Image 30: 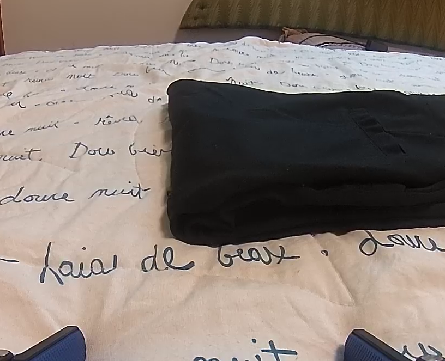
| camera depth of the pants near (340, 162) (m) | 0.216 |
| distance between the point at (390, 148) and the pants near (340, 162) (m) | 0.052 |
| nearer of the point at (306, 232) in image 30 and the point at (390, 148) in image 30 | point at (306, 232) in image 30 |
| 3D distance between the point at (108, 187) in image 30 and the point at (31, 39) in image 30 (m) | 1.501 |
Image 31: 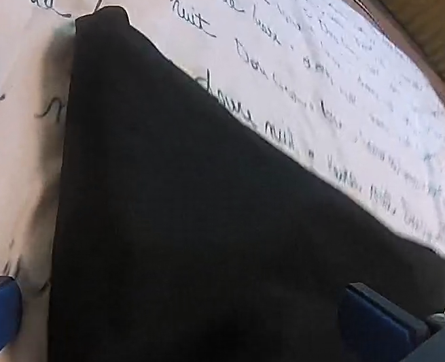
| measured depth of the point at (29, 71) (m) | 0.177 |
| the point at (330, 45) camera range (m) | 0.545 |
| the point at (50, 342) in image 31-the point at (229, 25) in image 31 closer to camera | point at (50, 342) in image 31 |
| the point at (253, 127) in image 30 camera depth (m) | 0.261 |
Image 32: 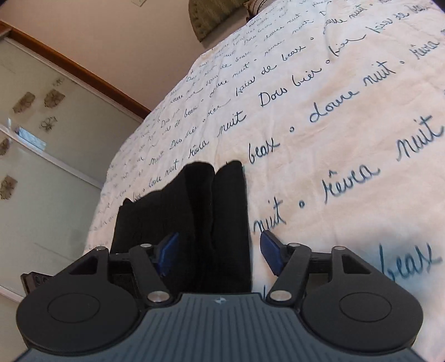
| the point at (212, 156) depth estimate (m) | 0.254 |
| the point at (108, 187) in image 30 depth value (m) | 0.240 |
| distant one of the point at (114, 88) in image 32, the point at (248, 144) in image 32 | point at (114, 88) in image 32 |
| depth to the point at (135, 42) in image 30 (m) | 1.505 |
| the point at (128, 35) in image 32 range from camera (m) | 1.034 |
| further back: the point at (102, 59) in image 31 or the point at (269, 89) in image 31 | point at (269, 89) in image 31 |
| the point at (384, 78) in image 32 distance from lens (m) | 0.112 |
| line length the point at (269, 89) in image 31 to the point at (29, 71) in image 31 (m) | 0.194 |
